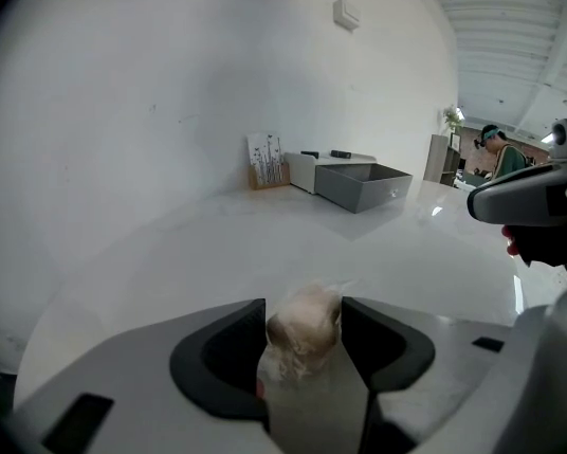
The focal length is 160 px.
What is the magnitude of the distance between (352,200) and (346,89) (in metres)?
0.435

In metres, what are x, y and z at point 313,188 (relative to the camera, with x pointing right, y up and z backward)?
(0.066, 0.085, -0.342)

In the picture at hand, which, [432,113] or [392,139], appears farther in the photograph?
[432,113]

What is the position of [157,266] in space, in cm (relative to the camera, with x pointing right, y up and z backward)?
(-15.9, -4.9, -17.5)

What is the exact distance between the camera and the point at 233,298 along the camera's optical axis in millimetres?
136

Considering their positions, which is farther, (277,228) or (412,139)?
(412,139)

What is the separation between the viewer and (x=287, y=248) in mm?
195

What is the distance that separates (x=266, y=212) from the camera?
286 mm

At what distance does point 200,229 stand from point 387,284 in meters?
0.267

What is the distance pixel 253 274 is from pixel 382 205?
0.950ft

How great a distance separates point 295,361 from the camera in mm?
73

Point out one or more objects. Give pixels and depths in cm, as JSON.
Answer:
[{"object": "pale puff", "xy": [302, 329], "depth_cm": 7.7}]

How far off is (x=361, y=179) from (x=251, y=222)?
0.358 m

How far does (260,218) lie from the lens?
265 millimetres

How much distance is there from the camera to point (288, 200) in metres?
0.329

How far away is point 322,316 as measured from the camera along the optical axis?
0.081m

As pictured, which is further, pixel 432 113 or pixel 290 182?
pixel 432 113

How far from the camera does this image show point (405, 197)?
1.138 feet
